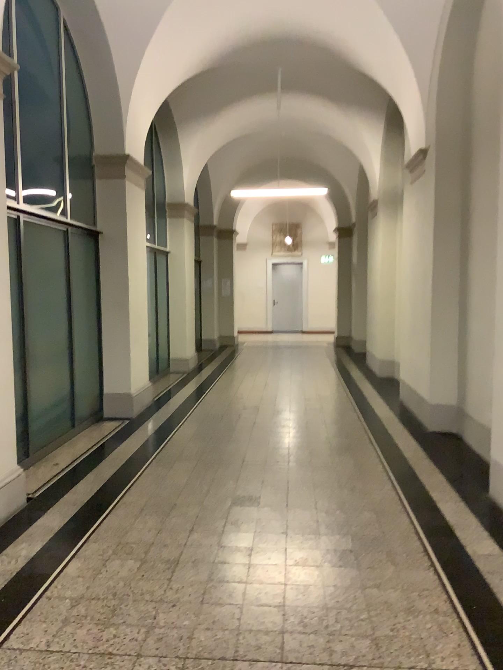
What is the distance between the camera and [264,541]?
331cm

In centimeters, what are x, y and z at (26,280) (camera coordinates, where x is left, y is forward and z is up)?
(188, 468, 40)

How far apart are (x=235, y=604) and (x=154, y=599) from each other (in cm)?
40

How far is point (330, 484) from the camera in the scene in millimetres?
4246

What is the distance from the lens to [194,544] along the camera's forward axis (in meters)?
3.29

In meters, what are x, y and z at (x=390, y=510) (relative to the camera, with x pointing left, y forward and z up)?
(-0.94, 3.73, -1.23)

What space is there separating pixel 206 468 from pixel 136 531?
1242 millimetres

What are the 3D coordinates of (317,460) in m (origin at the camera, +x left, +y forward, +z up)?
(-0.57, 4.81, -1.15)

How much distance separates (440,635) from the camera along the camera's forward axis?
243cm

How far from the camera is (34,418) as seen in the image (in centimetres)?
477

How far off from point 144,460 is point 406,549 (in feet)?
8.13

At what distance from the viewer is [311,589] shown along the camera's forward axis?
2.80m

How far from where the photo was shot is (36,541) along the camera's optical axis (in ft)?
10.9

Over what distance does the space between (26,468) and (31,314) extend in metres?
1.33

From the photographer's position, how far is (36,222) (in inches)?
193

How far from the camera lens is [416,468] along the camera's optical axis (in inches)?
176

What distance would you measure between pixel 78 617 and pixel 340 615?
121 centimetres
